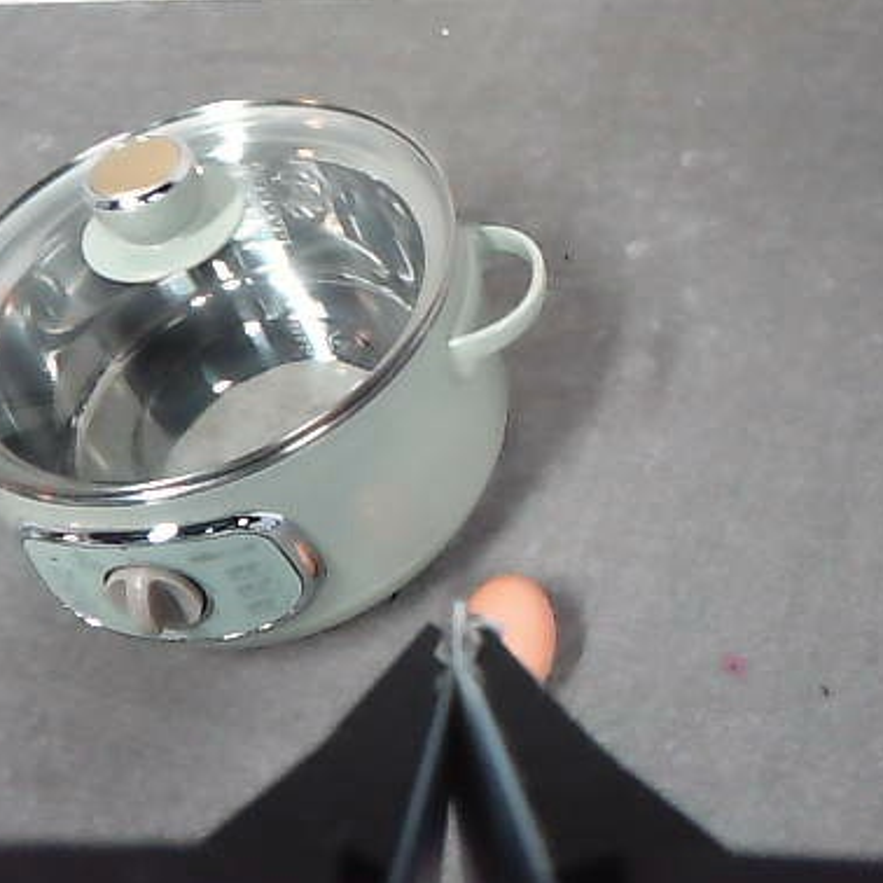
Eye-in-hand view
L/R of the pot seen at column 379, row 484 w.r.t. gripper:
left
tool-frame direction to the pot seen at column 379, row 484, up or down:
down
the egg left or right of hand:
right
